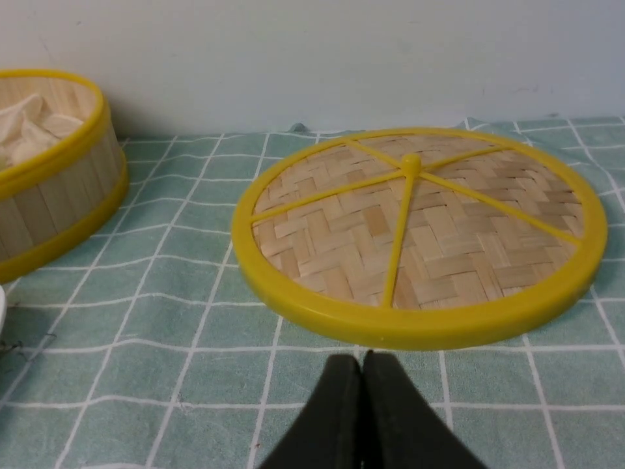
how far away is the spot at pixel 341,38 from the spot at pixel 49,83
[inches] about 10.7 inches
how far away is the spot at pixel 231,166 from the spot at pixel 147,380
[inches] about 9.6 inches
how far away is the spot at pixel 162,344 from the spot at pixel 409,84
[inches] about 13.1 inches
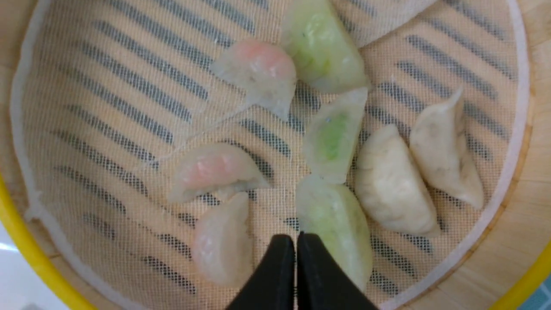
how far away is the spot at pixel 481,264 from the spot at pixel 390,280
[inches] about 1.6 inches
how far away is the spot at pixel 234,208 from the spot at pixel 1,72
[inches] about 4.4 inches
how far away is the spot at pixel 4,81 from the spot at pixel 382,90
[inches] about 6.4 inches
